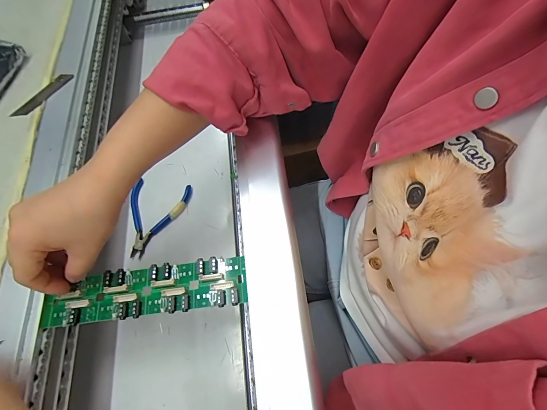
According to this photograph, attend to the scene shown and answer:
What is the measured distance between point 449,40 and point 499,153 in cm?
7.9

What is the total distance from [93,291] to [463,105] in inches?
12.90

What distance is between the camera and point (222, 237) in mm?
440

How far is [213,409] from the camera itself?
322 mm

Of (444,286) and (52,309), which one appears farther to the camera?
(52,309)

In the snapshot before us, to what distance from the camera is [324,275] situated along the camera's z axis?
467mm

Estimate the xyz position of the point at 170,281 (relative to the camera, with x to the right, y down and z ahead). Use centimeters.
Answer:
(-9.2, 6.9, 27.4)

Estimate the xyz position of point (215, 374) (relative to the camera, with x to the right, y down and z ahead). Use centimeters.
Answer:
(-6.4, 18.8, 33.9)

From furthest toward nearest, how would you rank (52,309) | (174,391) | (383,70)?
(174,391)
(52,309)
(383,70)

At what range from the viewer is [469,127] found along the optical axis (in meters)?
0.195

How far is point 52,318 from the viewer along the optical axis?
27.2cm

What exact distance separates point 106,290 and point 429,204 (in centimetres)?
27.8

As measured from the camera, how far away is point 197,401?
327mm

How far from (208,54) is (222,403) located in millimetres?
341

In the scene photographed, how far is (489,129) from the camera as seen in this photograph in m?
0.190

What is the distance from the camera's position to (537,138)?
0.507 ft

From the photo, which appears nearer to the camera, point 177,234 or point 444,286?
point 444,286

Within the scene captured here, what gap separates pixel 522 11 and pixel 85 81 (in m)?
0.442

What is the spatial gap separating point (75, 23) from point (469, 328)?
1.923 feet

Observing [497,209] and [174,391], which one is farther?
[174,391]

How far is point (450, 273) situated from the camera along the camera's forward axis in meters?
0.194

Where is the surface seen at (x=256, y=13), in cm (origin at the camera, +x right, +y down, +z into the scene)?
(-1.4, -15.5, 24.7)

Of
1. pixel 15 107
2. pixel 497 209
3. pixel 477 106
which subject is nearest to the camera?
pixel 497 209
